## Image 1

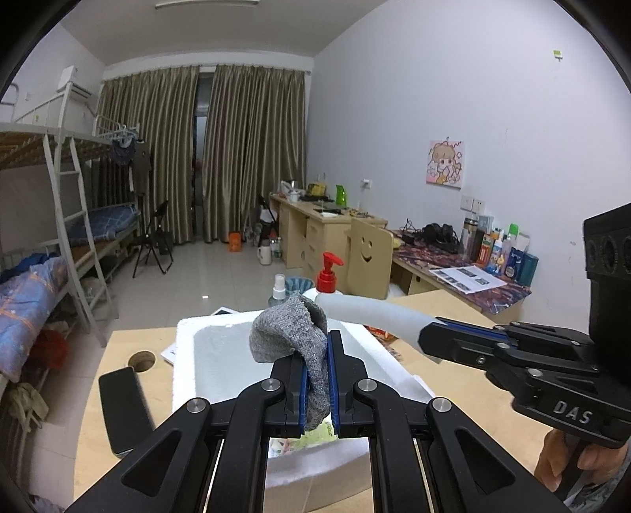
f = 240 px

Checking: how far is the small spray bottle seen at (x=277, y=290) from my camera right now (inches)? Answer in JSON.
{"estimate_in": 15.9}
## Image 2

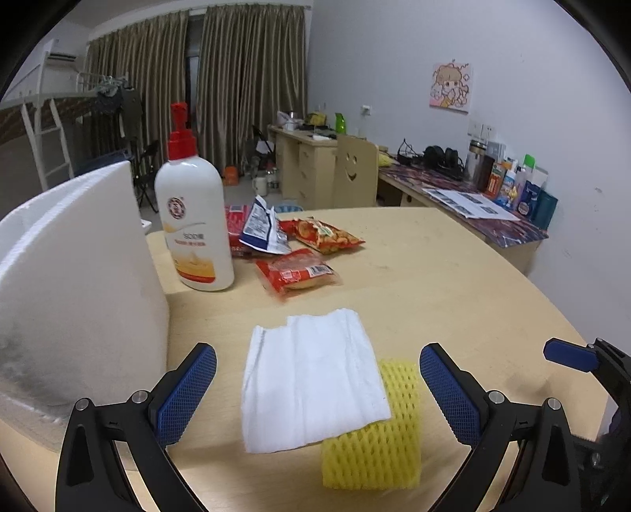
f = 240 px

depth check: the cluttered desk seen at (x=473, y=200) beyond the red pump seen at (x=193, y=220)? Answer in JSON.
{"estimate": true}
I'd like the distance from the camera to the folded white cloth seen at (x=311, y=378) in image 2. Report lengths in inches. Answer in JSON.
{"estimate_in": 6.4}
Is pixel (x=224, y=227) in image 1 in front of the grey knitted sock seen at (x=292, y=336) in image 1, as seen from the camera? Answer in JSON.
{"estimate": false}
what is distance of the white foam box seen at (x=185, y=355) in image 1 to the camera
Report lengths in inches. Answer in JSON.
{"estimate_in": 6.4}
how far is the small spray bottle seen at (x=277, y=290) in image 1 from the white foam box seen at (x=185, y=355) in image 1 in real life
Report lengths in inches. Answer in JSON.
{"estimate_in": 9.6}
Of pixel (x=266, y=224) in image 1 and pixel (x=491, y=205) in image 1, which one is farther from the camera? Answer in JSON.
{"estimate": "pixel (x=266, y=224) in image 1"}
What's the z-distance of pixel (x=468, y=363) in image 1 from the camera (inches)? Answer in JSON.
{"estimate_in": 3.8}
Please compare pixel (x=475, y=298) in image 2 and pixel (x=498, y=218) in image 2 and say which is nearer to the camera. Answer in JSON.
{"estimate": "pixel (x=475, y=298) in image 2"}
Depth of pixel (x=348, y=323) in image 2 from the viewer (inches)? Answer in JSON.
{"estimate_in": 7.9}
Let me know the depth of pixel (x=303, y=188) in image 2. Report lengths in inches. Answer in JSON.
{"estimate_in": 67.3}
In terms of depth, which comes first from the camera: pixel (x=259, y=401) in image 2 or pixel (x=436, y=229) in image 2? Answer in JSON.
{"estimate": "pixel (x=259, y=401) in image 2"}
